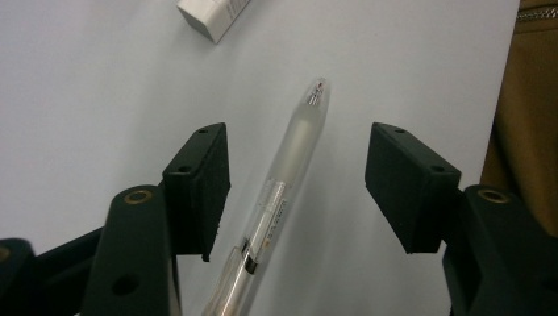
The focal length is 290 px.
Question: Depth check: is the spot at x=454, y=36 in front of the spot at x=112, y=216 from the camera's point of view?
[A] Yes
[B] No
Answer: B

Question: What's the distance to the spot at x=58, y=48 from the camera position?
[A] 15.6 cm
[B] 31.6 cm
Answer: A

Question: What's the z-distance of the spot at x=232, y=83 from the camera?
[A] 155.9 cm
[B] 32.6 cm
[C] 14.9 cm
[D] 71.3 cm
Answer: C

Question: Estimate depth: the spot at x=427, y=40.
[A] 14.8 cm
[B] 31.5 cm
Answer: A

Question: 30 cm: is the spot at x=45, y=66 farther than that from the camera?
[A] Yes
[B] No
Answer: B

